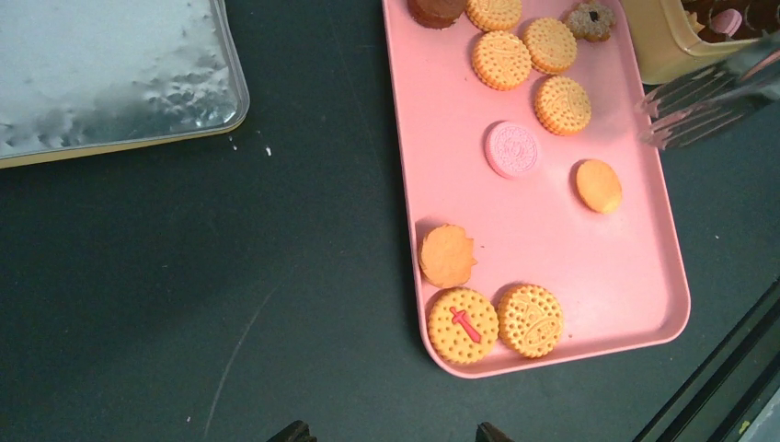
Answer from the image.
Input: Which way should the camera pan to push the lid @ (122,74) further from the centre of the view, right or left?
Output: right
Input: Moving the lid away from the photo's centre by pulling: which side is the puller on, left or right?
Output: left
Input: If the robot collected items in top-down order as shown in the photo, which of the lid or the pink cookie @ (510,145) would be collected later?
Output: the pink cookie
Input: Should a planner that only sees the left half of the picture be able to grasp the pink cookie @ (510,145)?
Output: no
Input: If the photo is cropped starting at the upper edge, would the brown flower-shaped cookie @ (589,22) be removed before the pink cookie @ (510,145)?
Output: yes
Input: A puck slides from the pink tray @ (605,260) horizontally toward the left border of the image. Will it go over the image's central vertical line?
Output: yes
